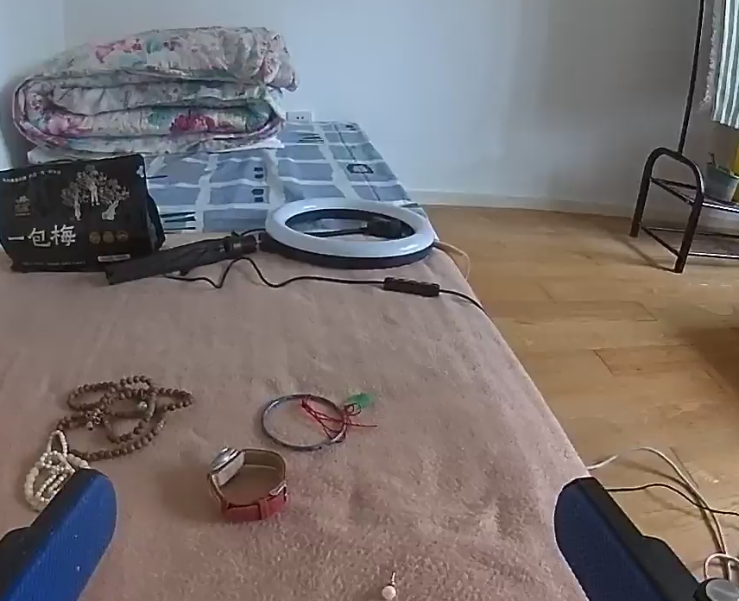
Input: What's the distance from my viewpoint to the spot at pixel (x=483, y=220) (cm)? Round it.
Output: 190
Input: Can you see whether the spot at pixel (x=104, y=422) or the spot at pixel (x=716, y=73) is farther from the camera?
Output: spot at pixel (x=716, y=73)
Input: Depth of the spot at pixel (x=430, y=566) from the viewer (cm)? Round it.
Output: 32
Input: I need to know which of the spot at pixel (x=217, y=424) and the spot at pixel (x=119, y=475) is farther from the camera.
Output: spot at pixel (x=217, y=424)
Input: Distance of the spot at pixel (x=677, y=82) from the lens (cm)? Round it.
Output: 186
